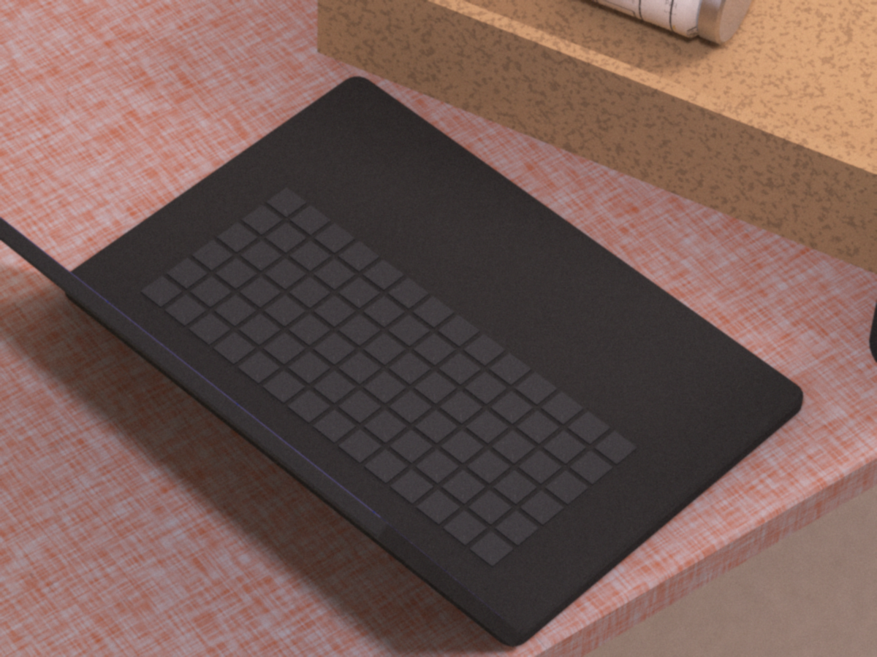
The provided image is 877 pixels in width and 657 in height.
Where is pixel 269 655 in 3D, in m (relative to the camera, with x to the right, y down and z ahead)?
(-0.085, 0.165, 1.708)

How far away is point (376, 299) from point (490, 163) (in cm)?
13.3

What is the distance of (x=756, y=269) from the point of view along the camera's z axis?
6.203 feet

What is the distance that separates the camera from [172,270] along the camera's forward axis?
1859 mm

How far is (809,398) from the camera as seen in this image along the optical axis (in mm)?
1830

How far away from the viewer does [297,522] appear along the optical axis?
176.4cm

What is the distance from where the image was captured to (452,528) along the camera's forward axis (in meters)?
1.748

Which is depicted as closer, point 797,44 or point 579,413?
point 579,413

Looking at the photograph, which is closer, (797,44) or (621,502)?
(621,502)

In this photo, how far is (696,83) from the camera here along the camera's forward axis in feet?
6.500

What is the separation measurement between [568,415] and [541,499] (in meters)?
0.059

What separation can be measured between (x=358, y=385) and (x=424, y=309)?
64 millimetres

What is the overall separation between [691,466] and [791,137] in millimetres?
200

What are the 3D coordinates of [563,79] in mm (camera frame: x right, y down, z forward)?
(70, -140, 1907)

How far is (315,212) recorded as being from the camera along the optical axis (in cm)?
189.1

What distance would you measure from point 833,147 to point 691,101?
83mm

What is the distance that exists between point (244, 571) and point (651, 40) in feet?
1.487

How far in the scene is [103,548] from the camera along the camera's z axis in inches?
68.85

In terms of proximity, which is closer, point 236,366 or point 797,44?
point 236,366

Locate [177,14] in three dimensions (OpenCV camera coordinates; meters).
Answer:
(-0.154, -0.185, 2.009)

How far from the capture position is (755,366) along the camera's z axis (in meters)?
1.828
